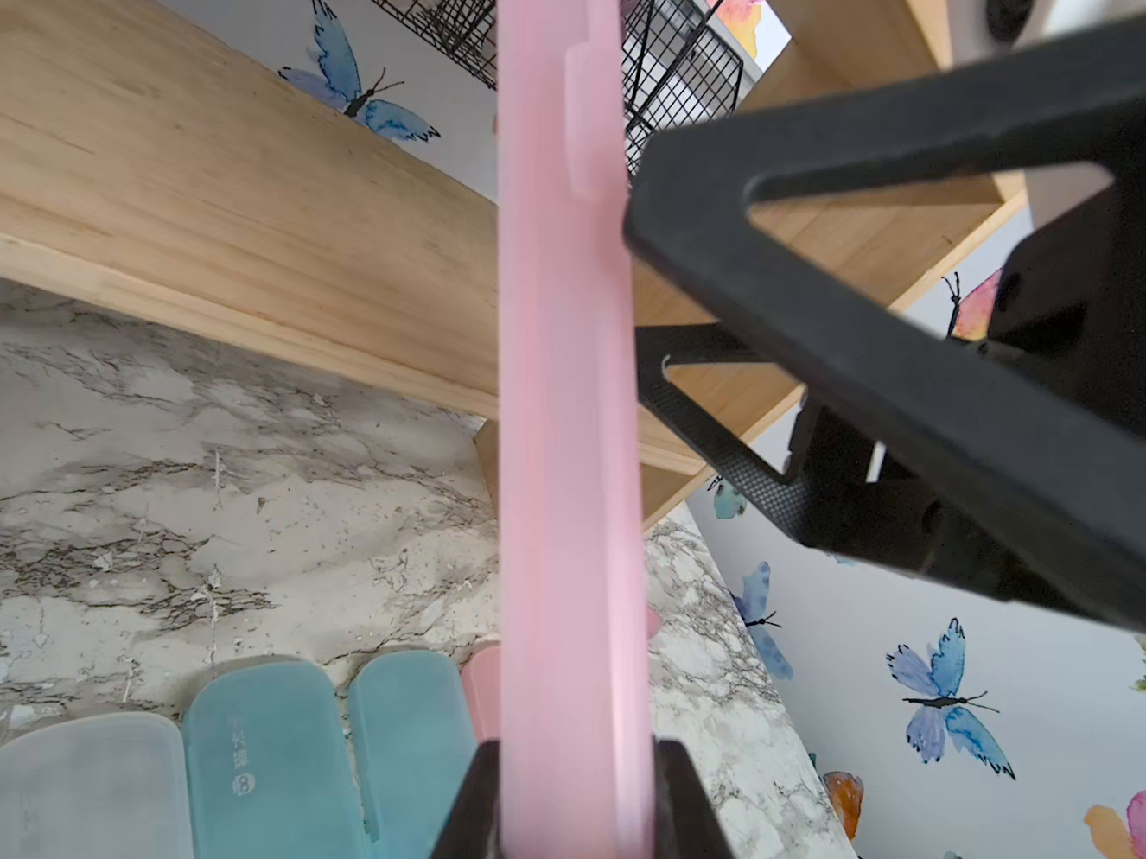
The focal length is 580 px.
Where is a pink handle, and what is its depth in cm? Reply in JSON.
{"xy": [573, 550], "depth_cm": 7.5}
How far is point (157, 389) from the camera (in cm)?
40.5
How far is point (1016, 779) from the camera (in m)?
0.570
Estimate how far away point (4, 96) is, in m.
0.186
